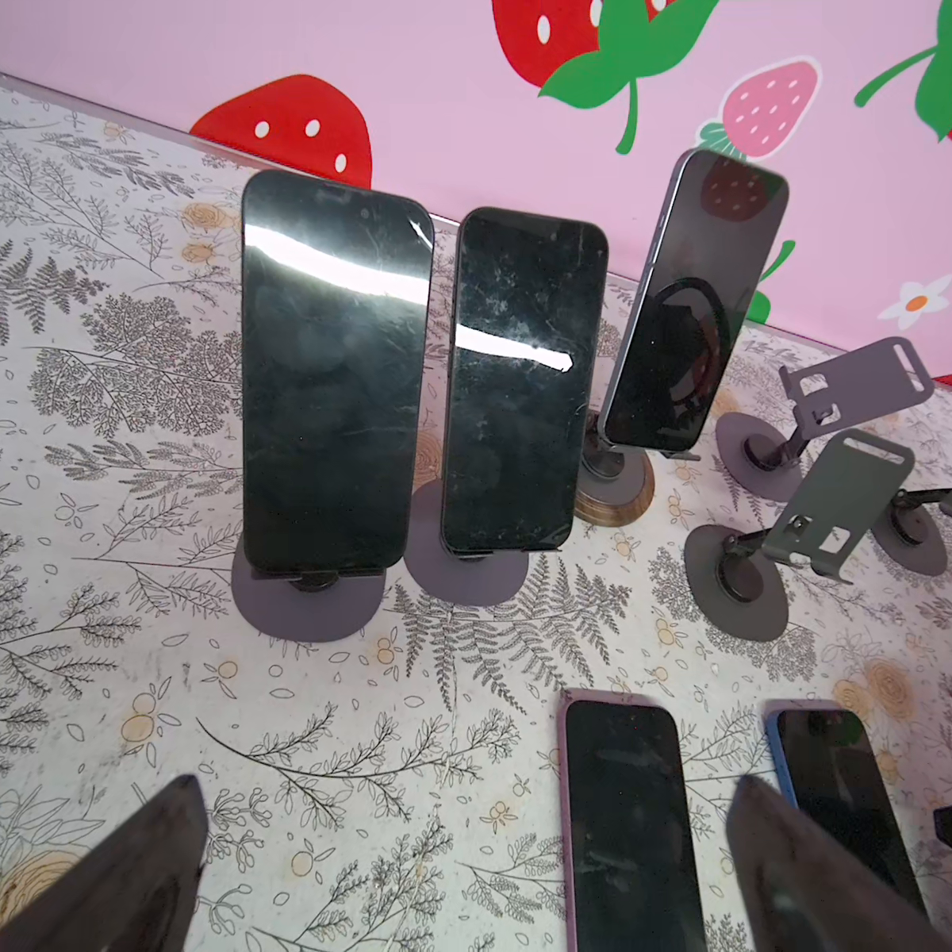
Of the two, the slim phone at (335, 243) and the back phone at (817, 738), the one nearest the camera is the slim phone.
The physical width of the slim phone at (335, 243) comes out to 3 in.
